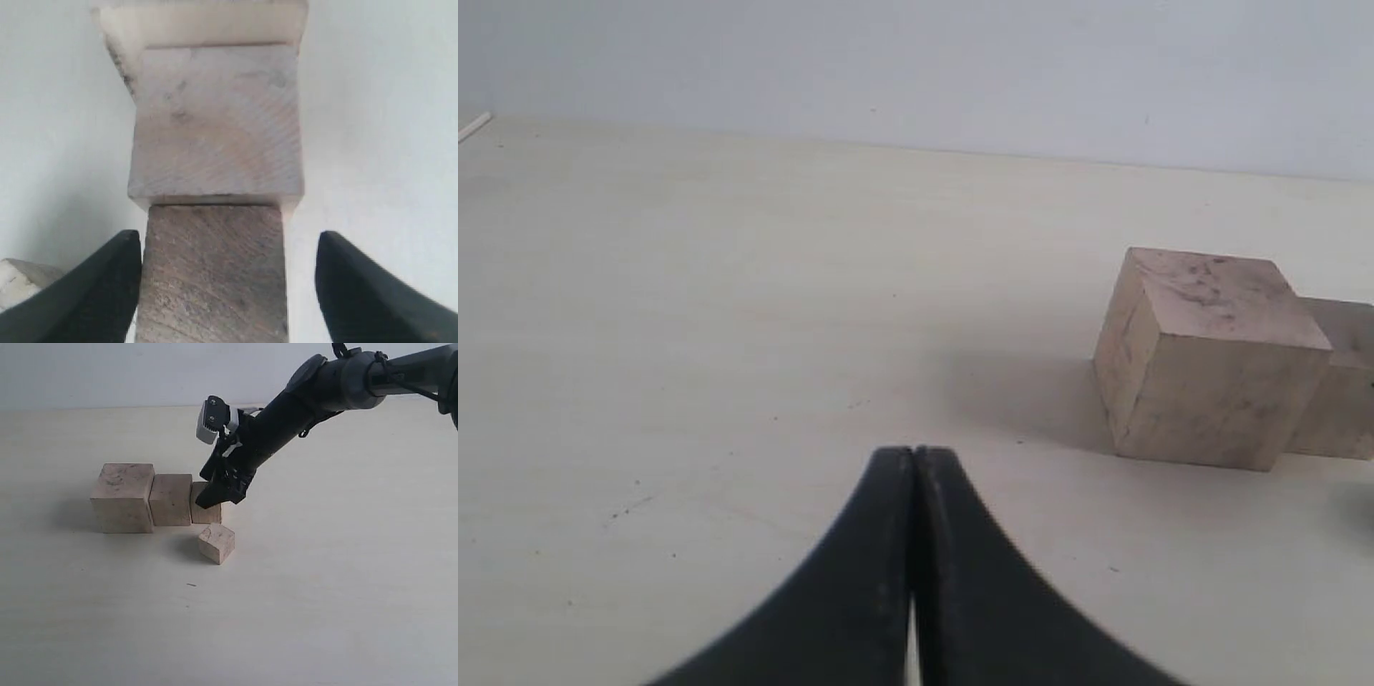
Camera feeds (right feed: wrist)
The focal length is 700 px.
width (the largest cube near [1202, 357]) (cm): 11
